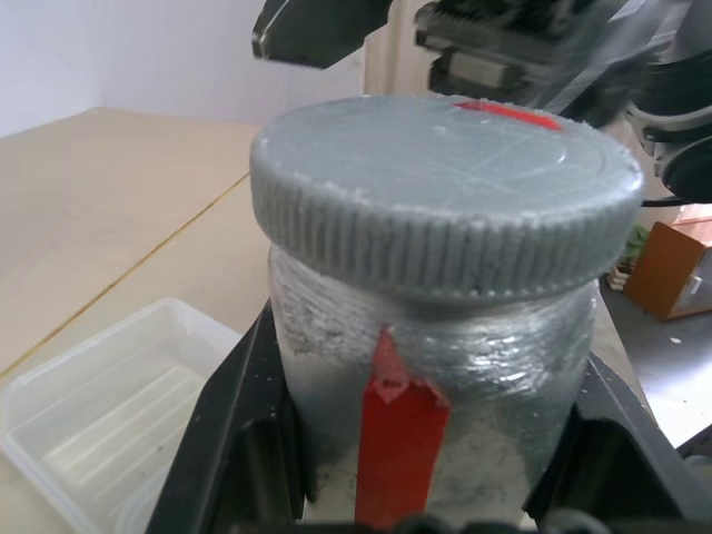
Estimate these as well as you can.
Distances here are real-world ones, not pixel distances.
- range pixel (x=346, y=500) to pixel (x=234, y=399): 23 mm
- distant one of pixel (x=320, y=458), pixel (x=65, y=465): pixel (x=65, y=465)
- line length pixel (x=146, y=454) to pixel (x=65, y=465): 34 mm
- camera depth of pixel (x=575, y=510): 64 mm
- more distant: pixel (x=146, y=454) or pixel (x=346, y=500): pixel (x=146, y=454)
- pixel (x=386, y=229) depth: 50 mm
